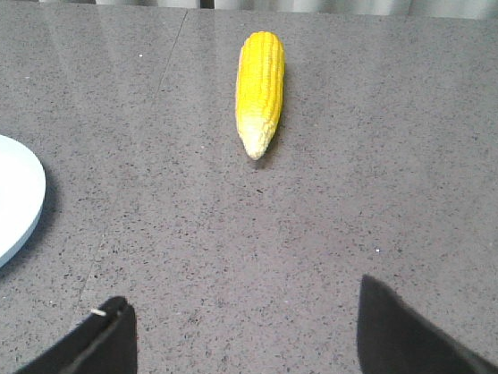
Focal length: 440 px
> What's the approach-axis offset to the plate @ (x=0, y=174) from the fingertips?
0.283 m.
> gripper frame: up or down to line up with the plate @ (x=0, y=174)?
Down.
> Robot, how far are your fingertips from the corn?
0.376 m.
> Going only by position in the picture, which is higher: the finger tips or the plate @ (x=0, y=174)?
The plate @ (x=0, y=174).
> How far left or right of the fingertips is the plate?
0.221 m left.
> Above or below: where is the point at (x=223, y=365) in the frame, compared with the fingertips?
Below.
